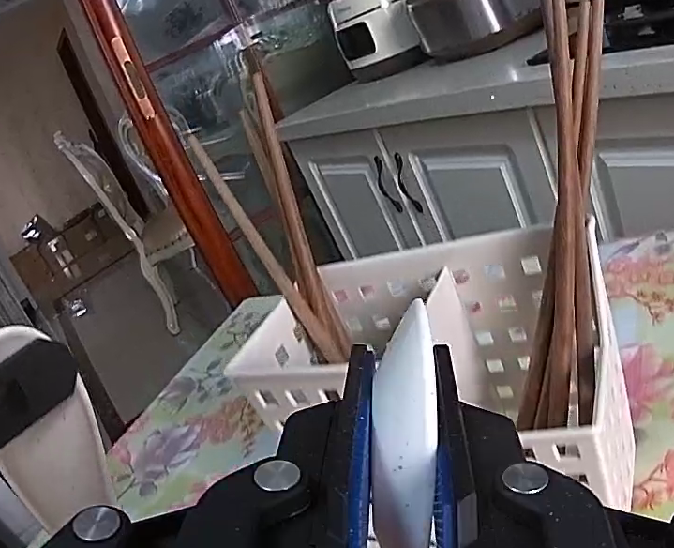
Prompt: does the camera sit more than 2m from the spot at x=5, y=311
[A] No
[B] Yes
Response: B

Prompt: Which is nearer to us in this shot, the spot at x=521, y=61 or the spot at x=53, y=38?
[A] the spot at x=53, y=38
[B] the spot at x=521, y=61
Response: B

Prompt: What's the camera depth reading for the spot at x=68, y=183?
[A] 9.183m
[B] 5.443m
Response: B

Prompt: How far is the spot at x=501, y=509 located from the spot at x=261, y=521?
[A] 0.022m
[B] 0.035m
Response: B

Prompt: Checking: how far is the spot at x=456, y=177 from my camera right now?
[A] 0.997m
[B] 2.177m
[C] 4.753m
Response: A

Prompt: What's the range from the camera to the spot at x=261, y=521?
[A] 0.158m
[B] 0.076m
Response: B

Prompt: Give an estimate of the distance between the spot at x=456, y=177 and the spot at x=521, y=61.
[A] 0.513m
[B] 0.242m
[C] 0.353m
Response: B

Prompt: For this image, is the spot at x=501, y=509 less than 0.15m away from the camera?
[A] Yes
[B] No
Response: A

